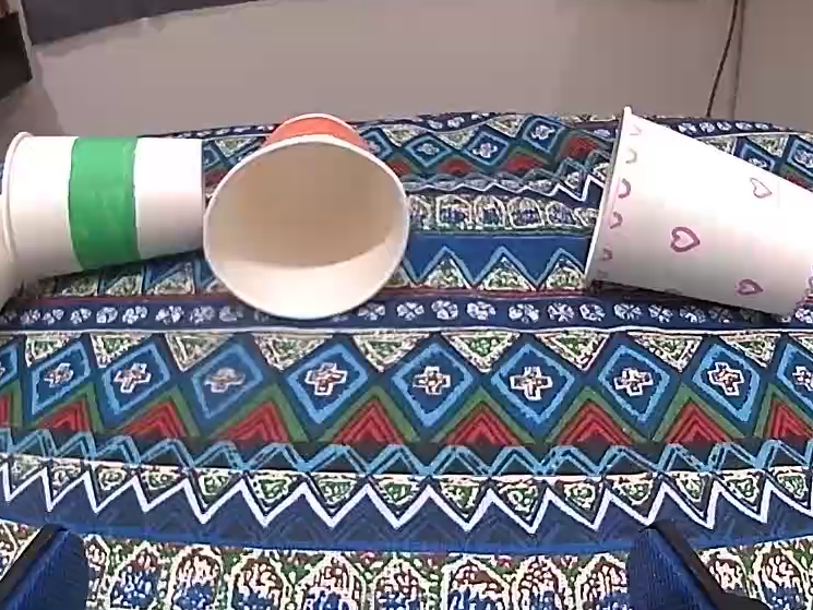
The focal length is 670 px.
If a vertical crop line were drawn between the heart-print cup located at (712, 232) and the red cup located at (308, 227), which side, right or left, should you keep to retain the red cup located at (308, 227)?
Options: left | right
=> left
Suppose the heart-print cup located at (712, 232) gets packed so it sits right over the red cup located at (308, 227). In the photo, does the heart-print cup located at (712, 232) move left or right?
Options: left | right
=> left
